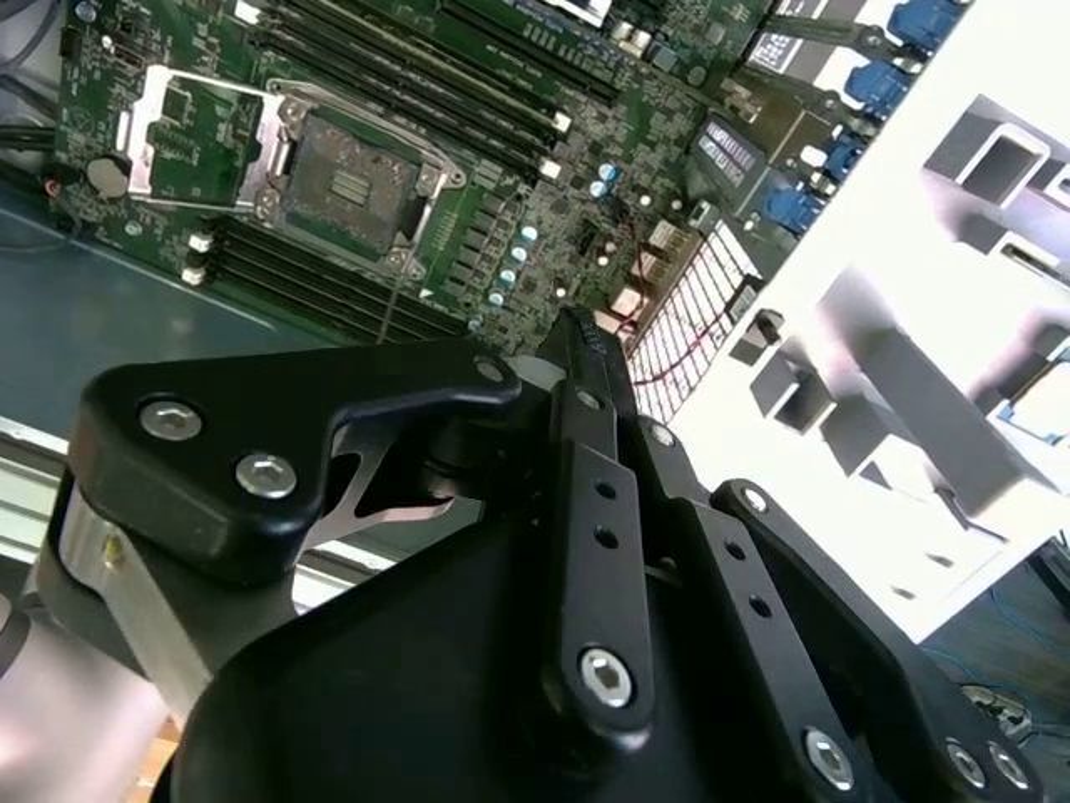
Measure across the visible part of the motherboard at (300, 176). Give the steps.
Physical size: about 31.6 cm
Edge pixels: (69, 176), (686, 176)
Apparent size = 686 - 69 = 617 px
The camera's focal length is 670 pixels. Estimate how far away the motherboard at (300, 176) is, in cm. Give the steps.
Depth = focal length * physical size / apparent size = 670 * 31.6 / 617 = 34.3 cm
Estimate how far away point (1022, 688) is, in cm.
183.6
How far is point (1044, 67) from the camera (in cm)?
31.0
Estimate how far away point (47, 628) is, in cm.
40.5
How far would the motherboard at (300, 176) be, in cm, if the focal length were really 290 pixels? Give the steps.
Depth = focal length * physical size / apparent size = 290 * 31.6 / 617 = 14.9 cm
